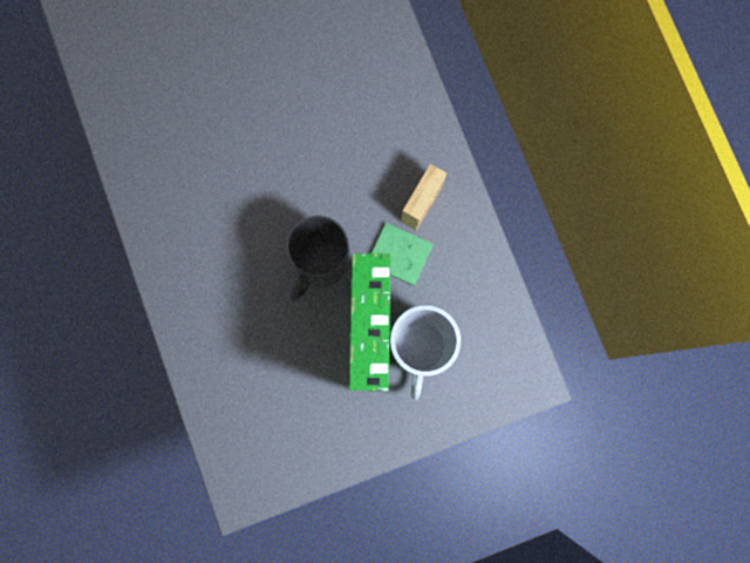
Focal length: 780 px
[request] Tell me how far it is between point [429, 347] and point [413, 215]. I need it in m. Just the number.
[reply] 0.20
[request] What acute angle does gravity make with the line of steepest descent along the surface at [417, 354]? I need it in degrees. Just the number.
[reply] 90
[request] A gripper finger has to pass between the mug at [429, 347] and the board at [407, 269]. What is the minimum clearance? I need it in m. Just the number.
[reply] 0.05
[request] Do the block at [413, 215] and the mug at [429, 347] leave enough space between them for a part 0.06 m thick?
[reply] Yep
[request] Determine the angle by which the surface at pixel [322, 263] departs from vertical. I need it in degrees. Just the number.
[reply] 90
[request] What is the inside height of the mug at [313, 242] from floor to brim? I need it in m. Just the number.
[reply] 0.11
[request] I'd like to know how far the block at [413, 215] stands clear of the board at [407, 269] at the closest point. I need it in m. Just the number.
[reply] 0.01
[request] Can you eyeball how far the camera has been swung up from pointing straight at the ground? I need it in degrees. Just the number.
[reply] 8
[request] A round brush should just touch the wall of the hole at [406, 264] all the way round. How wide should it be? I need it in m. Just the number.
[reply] 0.02
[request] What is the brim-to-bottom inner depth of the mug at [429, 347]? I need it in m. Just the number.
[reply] 0.12
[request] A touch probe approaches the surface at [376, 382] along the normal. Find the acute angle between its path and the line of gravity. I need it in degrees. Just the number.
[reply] 0
